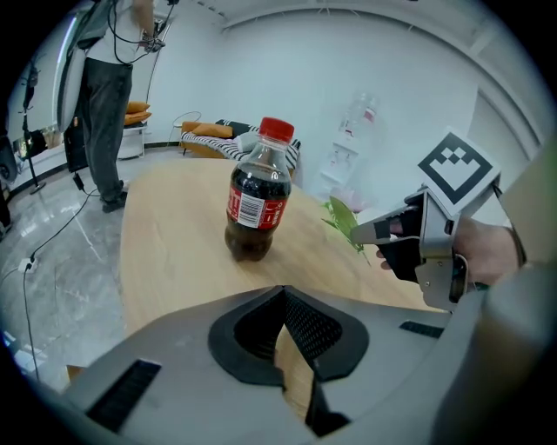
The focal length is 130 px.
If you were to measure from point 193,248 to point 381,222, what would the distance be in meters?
0.237

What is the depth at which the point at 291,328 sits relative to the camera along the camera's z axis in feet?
0.289

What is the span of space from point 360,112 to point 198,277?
4.688 ft

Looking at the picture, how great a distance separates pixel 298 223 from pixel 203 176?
0.285 metres

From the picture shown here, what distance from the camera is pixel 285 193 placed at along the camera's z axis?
119 millimetres

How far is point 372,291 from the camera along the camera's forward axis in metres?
0.188

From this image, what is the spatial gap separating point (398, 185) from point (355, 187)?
1.522 feet

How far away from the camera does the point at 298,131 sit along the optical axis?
1363 mm

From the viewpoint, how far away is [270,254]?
19.2 cm

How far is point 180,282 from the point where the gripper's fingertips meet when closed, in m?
0.118

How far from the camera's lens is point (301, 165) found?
4.951 feet

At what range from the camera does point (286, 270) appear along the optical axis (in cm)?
17.7

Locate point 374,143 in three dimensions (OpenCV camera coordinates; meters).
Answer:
(0.942, -0.800, 1.046)

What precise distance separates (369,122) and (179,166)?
4.490 ft

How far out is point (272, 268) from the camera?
173mm

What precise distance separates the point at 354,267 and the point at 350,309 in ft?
0.633

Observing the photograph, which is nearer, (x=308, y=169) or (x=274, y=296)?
(x=274, y=296)

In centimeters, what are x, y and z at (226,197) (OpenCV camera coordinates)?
(-12.1, -5.5, 27.6)

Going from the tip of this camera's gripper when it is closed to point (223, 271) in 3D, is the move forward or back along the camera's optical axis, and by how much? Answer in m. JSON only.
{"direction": "forward", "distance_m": 0.036}

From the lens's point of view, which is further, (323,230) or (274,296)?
(323,230)

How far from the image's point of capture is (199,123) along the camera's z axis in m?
1.425

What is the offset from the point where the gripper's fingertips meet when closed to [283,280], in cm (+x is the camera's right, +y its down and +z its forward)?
(-0.6, 2.2, 5.4)

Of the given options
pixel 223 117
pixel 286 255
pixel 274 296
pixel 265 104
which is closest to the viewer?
pixel 274 296

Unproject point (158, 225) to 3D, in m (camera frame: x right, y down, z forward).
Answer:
(-0.186, 0.004, 0.157)

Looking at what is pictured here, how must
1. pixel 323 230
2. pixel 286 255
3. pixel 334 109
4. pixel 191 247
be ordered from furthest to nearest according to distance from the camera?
pixel 334 109 → pixel 323 230 → pixel 286 255 → pixel 191 247

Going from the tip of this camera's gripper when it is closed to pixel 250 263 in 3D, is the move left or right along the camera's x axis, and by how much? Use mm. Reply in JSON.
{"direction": "left", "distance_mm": 49}

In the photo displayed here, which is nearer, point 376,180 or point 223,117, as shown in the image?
point 376,180
